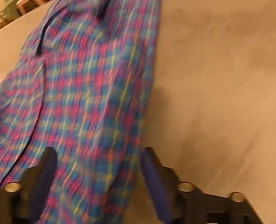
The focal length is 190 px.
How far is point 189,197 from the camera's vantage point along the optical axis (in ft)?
0.239

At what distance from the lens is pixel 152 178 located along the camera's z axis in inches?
3.64

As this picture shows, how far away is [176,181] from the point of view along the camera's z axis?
84 millimetres

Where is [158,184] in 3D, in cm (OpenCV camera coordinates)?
(1.1, 3.5, 8.5)

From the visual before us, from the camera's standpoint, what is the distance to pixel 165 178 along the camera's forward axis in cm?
8.6

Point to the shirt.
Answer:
[87,85]

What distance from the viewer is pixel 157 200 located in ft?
0.272

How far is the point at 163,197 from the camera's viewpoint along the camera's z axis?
0.255 ft

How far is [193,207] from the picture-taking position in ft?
0.221

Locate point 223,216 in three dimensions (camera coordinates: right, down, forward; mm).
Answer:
(41, 46, 68)

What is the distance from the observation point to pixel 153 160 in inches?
3.92
